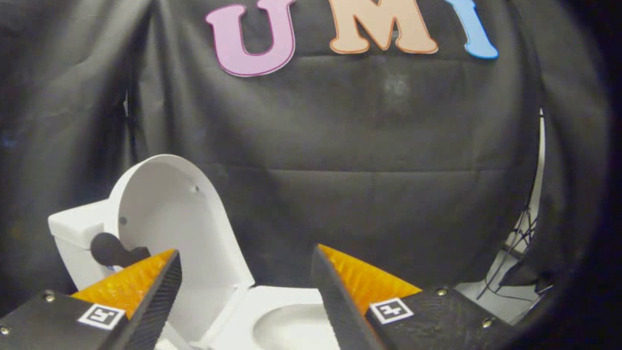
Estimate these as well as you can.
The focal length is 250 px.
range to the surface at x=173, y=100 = 735 millimetres
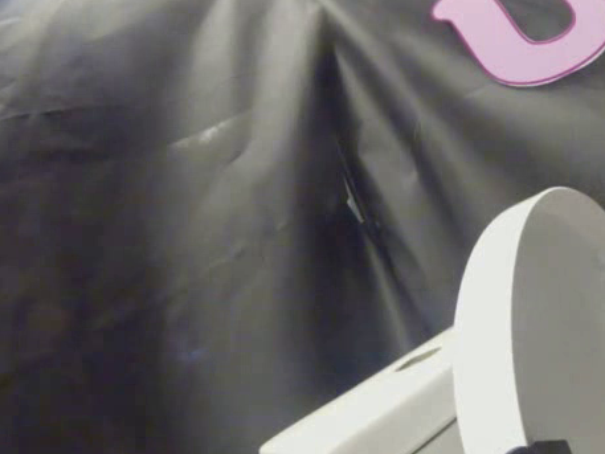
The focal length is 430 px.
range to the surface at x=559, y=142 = 619 millimetres
